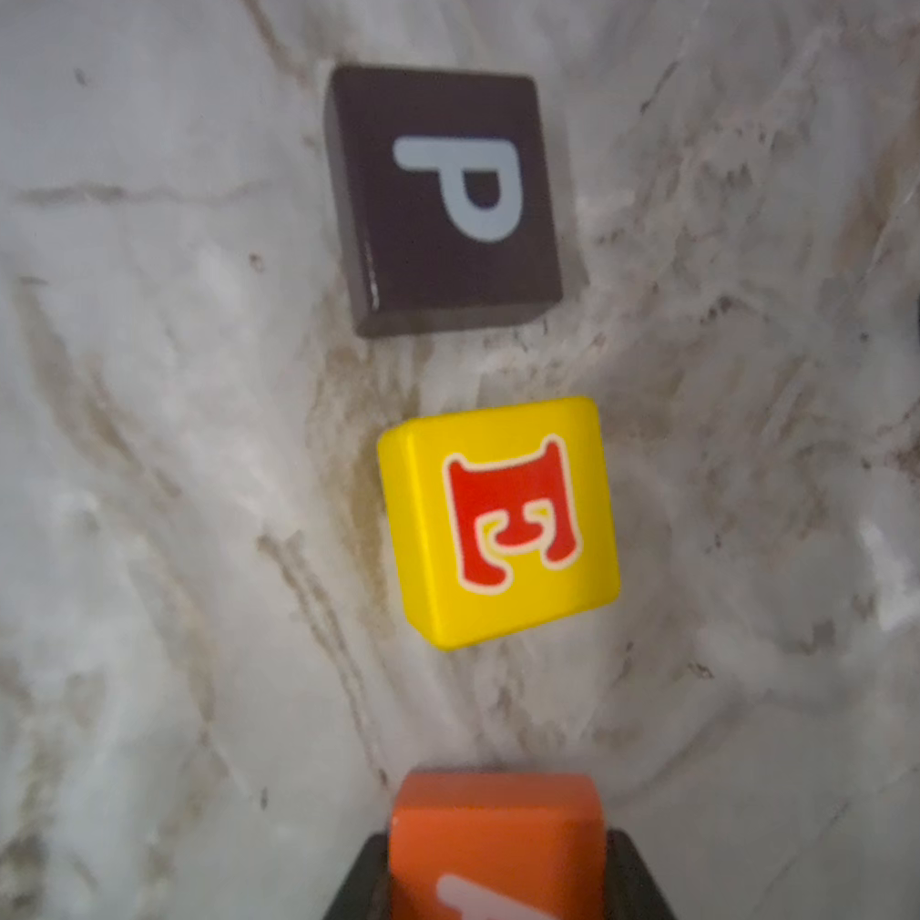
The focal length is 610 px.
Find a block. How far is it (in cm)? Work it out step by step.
Pixel: (434, 138)
Edge pixels: (338, 206), (548, 180)
Span in the image = sqrt((548 - 338)^2 + (206 - 180)^2) = 212 px
True span ≈ 3.1 cm
Depth = focal length * true span / span in the image = 610 * 3.1 / 212 = 8.9 cm
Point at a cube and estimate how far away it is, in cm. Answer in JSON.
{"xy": [495, 841], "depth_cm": 8.4}
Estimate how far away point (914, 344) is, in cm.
13.9
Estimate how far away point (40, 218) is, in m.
0.08
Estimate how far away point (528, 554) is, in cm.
8.6
